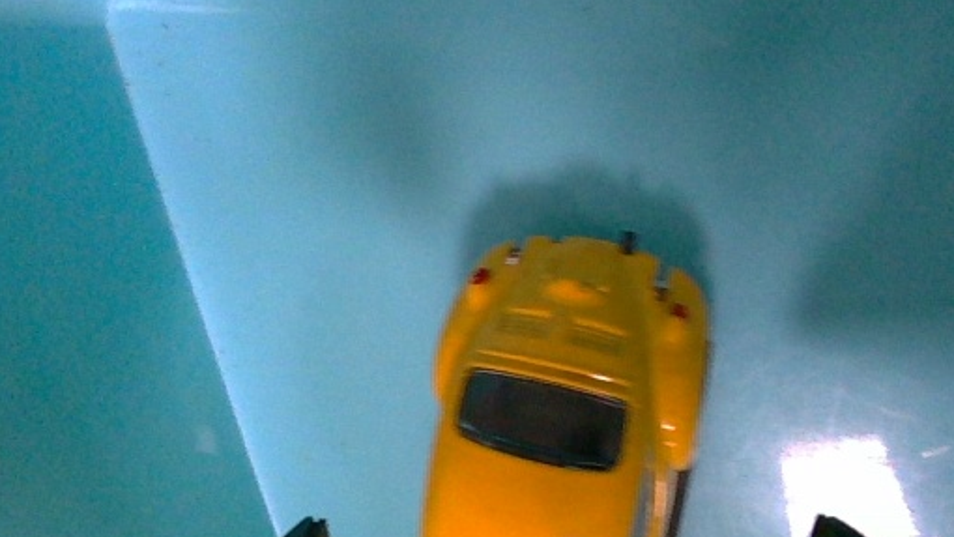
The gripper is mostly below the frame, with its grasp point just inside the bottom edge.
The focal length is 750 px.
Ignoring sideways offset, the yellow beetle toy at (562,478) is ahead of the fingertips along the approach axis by 0.5 inches.
